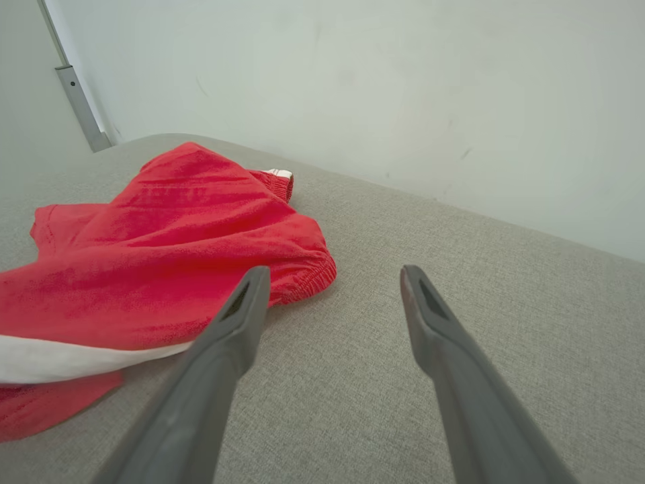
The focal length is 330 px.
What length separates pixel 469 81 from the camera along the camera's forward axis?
403 millimetres

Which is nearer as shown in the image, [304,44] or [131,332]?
[131,332]

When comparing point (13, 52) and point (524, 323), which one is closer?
point (524, 323)

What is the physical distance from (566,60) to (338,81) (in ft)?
0.984

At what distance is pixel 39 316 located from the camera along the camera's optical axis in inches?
6.95

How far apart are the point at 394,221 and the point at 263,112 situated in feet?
1.415

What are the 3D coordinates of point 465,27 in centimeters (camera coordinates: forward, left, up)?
(37.5, -17.1, 25.7)

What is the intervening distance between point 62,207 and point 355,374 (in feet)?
0.882

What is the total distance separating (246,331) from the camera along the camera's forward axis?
83 millimetres

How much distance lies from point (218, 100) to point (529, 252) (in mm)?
636

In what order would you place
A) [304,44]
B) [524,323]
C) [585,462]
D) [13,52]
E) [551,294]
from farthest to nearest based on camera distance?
[13,52] → [304,44] → [551,294] → [524,323] → [585,462]

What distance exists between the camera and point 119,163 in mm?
428

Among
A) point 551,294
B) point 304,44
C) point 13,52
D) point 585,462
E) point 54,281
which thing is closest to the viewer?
point 585,462

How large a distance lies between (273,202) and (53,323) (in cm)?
13.7

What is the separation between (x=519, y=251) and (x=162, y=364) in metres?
0.277

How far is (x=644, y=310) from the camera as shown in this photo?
0.215m

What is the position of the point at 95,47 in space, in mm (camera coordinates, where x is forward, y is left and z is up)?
(820, 561, 480)

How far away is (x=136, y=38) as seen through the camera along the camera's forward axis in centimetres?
72.0

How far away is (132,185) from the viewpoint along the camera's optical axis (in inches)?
8.98

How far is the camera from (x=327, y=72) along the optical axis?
0.509 m

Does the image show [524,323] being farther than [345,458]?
Yes

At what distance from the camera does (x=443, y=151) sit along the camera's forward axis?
1.539ft

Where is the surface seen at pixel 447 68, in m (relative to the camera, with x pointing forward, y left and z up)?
(0.410, -0.160, 0.224)
